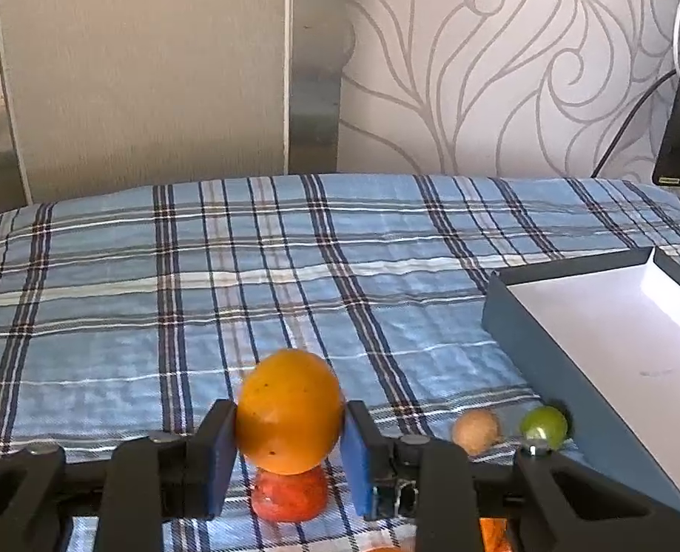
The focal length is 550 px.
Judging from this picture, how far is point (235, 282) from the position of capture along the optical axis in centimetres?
39.1

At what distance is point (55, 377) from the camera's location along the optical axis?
29.8 cm

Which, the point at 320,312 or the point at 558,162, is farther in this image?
the point at 558,162

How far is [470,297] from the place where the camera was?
0.398 metres

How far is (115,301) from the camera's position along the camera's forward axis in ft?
1.181

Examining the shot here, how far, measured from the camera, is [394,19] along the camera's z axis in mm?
564

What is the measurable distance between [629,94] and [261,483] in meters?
0.722

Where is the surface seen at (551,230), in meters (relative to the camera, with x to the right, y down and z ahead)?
(0.199, -0.042, 0.492)

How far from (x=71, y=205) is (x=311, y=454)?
0.378 meters

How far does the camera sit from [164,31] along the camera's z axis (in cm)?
47.1

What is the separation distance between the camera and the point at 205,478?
0.323 feet

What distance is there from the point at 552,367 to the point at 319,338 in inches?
5.71

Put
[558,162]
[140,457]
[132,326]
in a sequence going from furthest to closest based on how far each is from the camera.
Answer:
[558,162] > [132,326] > [140,457]

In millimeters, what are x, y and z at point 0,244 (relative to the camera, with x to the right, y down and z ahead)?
(-283, -28, 401)

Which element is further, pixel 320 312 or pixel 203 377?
pixel 320 312

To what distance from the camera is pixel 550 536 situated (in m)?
0.068

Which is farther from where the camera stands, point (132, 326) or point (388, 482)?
point (132, 326)

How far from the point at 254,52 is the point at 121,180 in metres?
0.193

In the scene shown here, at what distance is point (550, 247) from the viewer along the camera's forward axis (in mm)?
468

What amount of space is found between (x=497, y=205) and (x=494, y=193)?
0.016 metres

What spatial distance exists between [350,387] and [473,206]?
0.843ft

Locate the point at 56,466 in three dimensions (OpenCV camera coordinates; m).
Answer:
(-0.048, 0.033, 0.082)

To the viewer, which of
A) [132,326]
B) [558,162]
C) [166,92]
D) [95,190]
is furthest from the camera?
[558,162]
